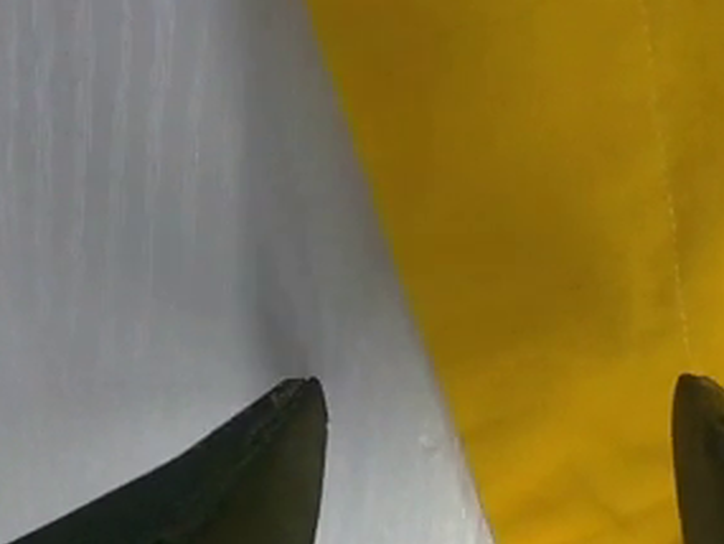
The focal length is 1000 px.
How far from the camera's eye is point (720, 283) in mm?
151

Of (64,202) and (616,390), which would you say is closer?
(64,202)

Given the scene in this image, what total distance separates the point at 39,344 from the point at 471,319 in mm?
61

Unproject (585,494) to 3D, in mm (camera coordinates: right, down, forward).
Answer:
(39, 39, 170)

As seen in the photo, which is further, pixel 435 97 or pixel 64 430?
pixel 64 430

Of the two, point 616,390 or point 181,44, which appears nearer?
point 181,44

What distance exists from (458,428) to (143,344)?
2.00 inches

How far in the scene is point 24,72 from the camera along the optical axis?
124mm

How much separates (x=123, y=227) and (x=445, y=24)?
0.164ft

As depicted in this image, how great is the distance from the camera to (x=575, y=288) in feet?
0.487

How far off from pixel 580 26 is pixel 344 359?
0.060 meters

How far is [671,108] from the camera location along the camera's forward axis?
0.441 feet

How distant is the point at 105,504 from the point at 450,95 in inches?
2.59

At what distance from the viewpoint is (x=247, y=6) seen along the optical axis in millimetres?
123

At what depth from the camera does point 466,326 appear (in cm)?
15.0

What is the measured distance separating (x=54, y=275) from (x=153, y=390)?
2.3 centimetres

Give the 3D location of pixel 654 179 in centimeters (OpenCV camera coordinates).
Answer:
(4.2, -1.3, 14.0)

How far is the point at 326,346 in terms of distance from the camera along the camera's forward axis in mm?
150

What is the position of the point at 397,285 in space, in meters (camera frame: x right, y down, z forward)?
(0.006, 0.002, 0.146)

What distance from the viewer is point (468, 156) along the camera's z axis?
135 mm

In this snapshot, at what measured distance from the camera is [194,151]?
13.2 cm
